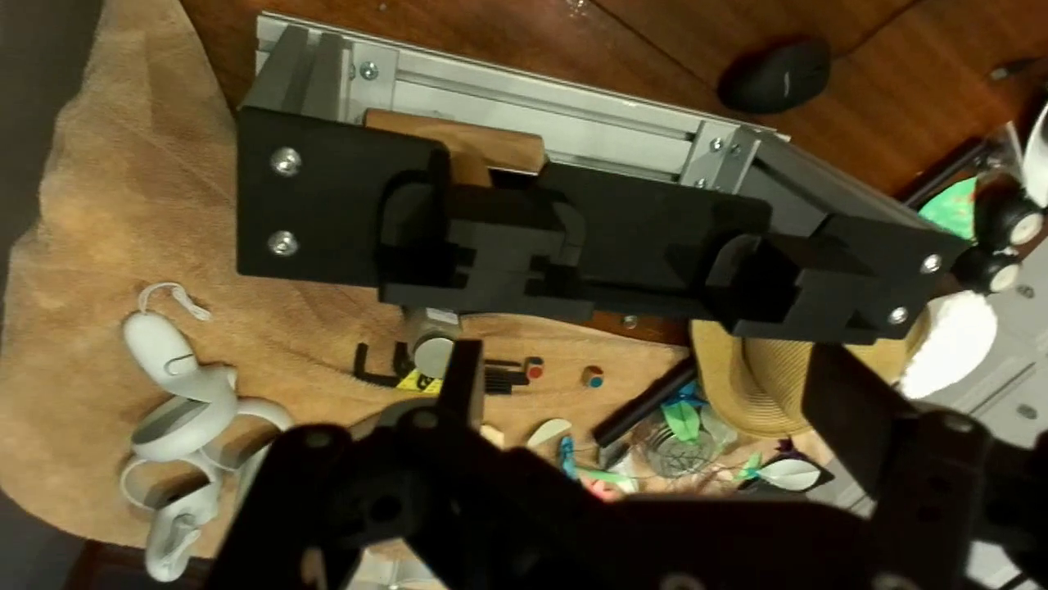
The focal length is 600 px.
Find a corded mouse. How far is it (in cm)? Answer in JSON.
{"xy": [776, 79], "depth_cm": 55.2}
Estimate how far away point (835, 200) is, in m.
0.438
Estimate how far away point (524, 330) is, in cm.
66.4
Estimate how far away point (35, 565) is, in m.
1.680
